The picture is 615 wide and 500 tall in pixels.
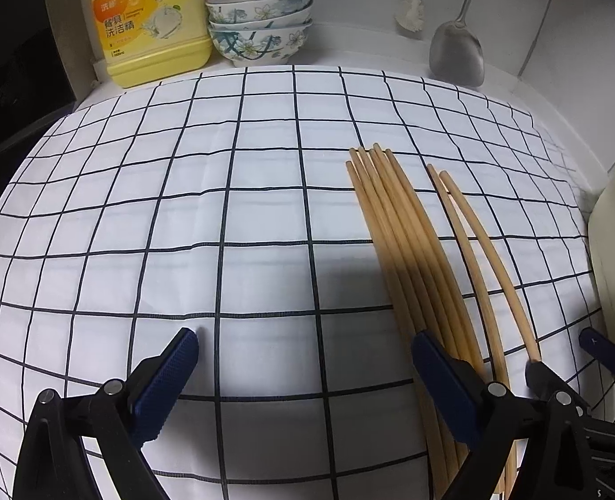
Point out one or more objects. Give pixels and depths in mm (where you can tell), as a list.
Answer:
- yellow detergent bottle (150,16)
- black grid (216,224): 146 mm

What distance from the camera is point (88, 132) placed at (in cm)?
18.7

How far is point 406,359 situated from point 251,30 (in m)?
0.295

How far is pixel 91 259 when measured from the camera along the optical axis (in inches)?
5.07

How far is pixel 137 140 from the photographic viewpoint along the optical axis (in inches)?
7.18

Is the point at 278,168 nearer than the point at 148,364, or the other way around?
the point at 148,364

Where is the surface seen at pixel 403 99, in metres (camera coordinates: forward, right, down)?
(0.228, 0.095, -0.148)

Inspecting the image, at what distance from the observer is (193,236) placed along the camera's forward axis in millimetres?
142

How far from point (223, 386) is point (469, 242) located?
0.164m

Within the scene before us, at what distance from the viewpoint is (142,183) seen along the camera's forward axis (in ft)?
0.526

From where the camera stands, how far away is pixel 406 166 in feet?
0.603

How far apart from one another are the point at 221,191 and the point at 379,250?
0.100 metres

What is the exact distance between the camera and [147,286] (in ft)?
0.411

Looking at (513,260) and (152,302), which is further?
(513,260)

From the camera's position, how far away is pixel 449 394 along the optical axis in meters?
0.071

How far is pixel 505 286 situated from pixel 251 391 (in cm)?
15.9

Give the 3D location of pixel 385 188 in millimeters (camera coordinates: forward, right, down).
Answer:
(170, 50, -40)

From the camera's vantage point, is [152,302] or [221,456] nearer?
[221,456]
